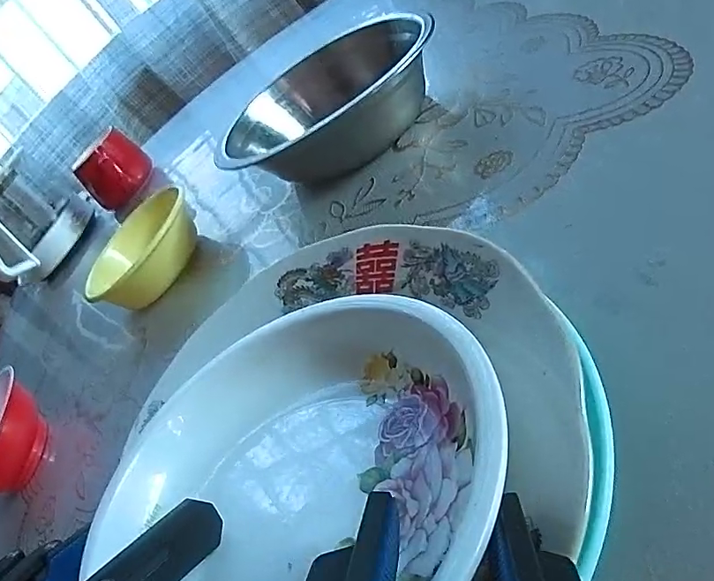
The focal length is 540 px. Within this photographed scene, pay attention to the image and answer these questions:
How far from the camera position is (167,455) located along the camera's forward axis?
19.3cm

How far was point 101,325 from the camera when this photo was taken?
465 millimetres

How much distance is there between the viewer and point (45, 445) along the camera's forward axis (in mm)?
397

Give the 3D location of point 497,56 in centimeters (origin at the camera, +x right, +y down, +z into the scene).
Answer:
(9.6, -17.4, 36.2)

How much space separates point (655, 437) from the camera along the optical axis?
145mm

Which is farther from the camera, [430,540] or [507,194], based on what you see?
[507,194]

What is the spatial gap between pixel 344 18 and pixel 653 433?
692mm

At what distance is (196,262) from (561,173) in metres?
0.278

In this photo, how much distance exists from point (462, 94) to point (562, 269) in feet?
0.623

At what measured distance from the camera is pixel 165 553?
14.6 centimetres

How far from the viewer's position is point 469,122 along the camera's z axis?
32.0 centimetres

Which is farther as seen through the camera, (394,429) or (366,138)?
(366,138)

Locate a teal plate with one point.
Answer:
(597,444)

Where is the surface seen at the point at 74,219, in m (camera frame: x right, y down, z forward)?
(-0.407, -0.112, 0.702)

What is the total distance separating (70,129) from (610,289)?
1189mm

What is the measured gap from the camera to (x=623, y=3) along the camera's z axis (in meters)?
0.331

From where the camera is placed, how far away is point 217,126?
2.113 ft

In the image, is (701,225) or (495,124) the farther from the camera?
(495,124)
